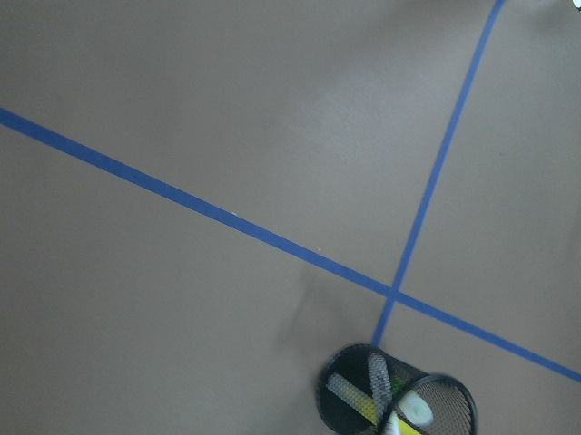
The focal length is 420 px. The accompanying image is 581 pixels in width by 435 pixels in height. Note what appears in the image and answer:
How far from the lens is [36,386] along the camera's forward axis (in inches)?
10.87

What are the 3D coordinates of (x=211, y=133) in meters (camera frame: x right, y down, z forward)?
(-0.061, -0.066, 0.322)

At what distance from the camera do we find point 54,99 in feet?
0.916

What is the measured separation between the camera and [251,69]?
33.6 cm

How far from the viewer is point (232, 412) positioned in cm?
33.1

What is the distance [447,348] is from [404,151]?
0.661ft

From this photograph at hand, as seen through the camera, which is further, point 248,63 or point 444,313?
point 444,313

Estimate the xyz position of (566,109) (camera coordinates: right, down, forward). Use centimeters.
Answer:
(32.7, -13.1, 49.6)

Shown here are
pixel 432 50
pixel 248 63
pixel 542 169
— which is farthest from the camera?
pixel 542 169

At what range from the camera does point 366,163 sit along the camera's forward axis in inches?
15.00

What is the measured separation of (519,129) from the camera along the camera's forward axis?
0.463 m

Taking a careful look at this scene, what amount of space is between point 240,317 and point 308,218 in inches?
3.89

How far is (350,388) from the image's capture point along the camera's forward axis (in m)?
0.356

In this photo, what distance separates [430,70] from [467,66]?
0.160 feet

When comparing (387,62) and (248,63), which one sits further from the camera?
(387,62)

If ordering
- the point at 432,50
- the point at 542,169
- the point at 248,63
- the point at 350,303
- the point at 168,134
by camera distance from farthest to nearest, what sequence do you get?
the point at 542,169 > the point at 432,50 > the point at 350,303 > the point at 248,63 > the point at 168,134

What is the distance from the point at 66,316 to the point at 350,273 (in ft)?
0.739

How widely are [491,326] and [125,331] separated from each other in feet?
1.195

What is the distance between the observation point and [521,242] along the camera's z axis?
0.466 m

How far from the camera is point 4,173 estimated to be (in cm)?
26.8

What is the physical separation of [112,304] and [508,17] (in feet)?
1.584

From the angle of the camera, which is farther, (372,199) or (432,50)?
(432,50)

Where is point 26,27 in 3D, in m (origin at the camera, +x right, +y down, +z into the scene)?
(-0.172, -0.125, 0.272)
